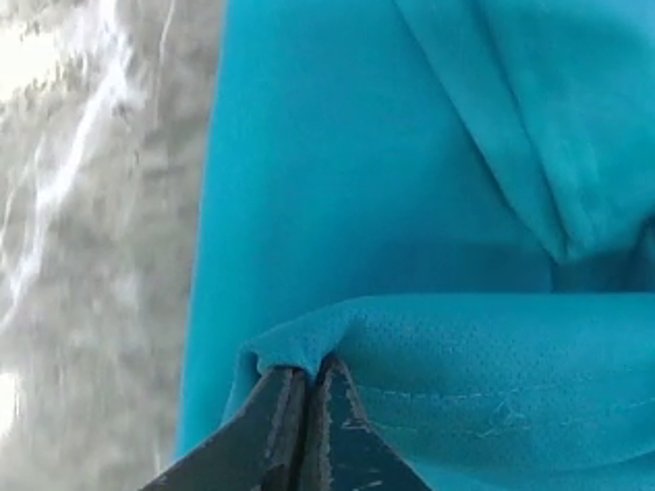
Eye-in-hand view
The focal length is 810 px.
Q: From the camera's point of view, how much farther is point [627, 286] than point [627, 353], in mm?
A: roughly 82 millimetres
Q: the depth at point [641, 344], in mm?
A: roughly 177 millimetres
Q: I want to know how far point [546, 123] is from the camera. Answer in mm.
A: roughly 228 millimetres
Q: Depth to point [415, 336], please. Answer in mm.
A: roughly 164 millimetres
